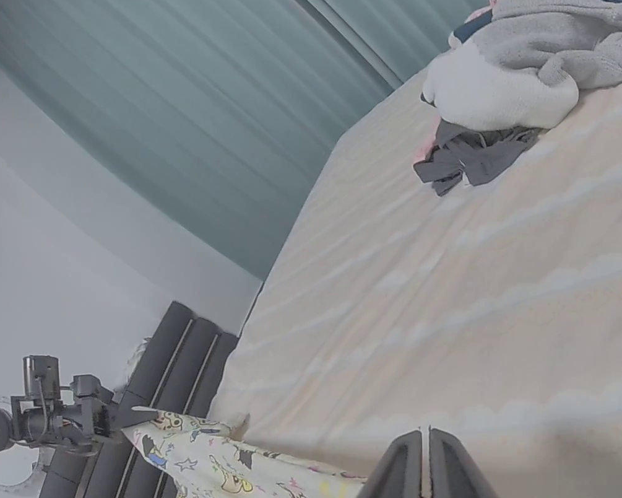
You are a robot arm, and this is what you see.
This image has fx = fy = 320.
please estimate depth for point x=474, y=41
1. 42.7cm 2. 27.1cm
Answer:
2
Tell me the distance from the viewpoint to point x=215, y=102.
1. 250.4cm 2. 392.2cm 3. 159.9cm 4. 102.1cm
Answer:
3
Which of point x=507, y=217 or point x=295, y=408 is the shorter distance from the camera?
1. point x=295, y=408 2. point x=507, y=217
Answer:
2
